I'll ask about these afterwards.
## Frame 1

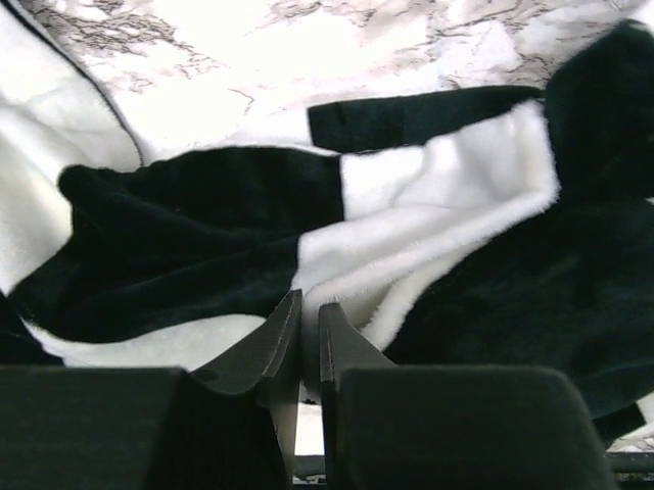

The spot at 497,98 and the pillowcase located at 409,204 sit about eight centimetres from each other.
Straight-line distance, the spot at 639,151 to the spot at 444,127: eight centimetres.
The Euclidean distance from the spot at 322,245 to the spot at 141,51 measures eighteen centimetres.
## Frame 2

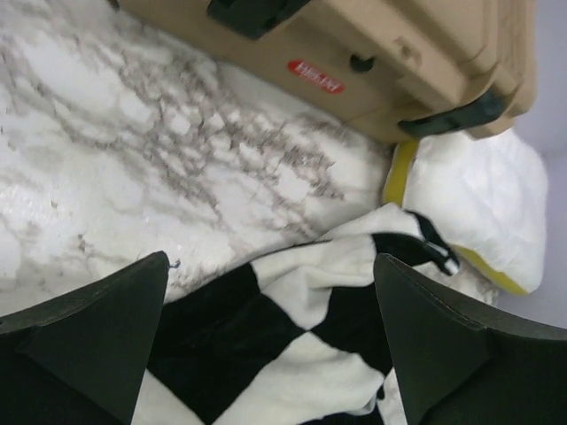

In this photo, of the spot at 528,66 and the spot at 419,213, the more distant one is the spot at 419,213.
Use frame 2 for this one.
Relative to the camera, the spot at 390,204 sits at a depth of forty-six centimetres.
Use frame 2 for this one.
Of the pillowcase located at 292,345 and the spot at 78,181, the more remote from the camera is the pillowcase located at 292,345.
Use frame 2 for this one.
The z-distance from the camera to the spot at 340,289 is forty centimetres.
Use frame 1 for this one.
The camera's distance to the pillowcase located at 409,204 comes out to nineteen centimetres.
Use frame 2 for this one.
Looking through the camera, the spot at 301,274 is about thirty-eight centimetres away.
